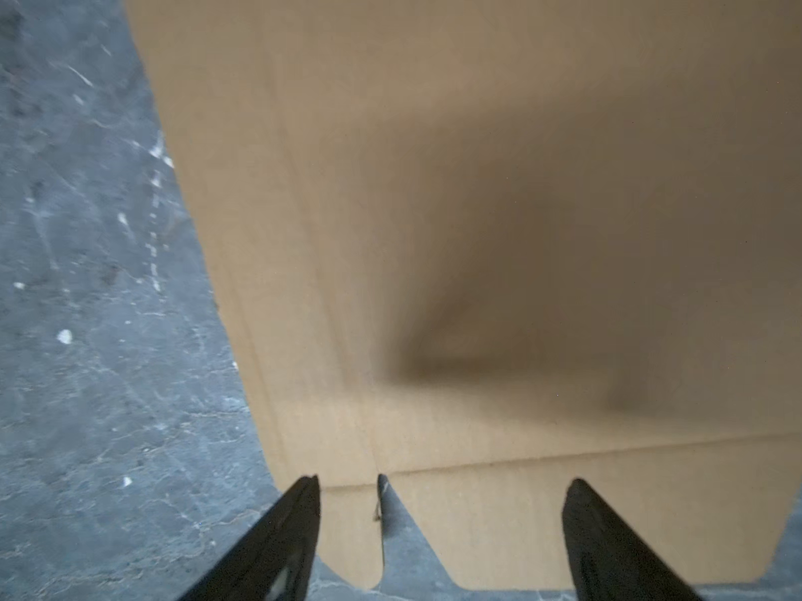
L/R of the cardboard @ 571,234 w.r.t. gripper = right
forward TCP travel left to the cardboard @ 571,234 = 4.6 cm
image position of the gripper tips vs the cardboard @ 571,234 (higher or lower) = lower
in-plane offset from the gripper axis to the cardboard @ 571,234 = right by 4.4 cm, then up by 5.6 cm
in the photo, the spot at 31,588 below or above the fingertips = below
